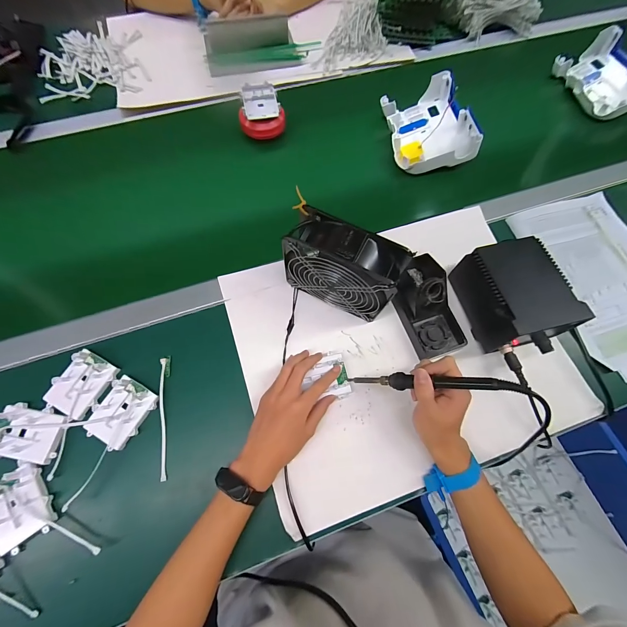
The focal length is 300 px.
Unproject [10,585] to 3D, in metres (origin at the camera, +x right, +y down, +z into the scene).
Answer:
(-0.352, 0.315, 0.347)

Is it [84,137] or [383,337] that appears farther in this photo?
[84,137]

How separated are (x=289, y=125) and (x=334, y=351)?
0.523m

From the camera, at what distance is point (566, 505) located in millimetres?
645

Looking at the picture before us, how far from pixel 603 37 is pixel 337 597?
3.663ft

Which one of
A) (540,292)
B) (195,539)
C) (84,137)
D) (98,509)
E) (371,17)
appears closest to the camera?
(195,539)

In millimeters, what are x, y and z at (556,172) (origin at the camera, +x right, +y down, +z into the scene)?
(676, -390, 829)

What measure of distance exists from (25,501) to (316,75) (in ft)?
2.867

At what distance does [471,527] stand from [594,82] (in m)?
0.896

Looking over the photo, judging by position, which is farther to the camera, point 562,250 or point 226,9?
point 226,9

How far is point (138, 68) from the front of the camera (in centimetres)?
63.1

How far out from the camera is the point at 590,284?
0.497m

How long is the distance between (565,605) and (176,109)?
94.3 centimetres

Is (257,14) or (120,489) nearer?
(120,489)

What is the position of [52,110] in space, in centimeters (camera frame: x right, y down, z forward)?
(-51.1, -39.7, 58.6)

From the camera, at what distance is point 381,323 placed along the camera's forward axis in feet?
1.565

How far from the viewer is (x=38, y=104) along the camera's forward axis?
583 millimetres

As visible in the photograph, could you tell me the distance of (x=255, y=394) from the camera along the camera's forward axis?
0.430 m

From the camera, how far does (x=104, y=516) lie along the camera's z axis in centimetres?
38.6

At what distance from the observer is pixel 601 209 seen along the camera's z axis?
0.545 m

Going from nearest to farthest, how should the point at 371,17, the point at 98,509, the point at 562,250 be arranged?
the point at 98,509
the point at 562,250
the point at 371,17

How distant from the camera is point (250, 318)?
47.1 centimetres

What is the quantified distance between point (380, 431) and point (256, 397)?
18.1 cm
